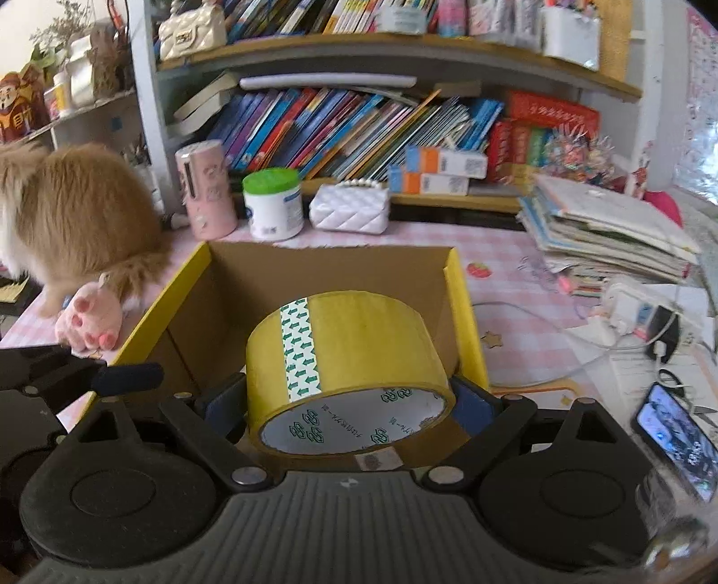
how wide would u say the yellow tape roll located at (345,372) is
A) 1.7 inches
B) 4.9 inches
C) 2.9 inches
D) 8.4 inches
C) 2.9 inches
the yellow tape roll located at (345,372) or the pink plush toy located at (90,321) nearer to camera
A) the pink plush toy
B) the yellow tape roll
B) the yellow tape roll
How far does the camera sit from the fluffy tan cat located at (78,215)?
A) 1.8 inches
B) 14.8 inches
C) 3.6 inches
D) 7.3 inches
B) 14.8 inches
